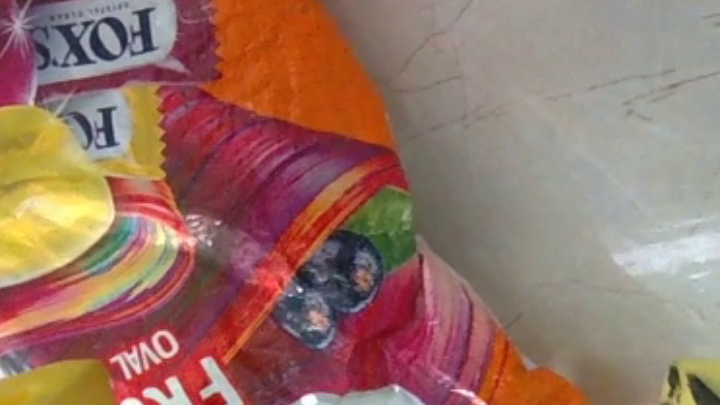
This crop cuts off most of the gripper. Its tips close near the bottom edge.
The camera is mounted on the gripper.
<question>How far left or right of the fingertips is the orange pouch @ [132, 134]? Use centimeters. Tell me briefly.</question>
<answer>Close to 3.6 centimeters left.</answer>
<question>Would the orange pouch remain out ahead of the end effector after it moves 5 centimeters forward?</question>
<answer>no</answer>
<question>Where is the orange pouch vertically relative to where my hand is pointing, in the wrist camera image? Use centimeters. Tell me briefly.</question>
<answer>Approximately 2.2 centimeters up.</answer>
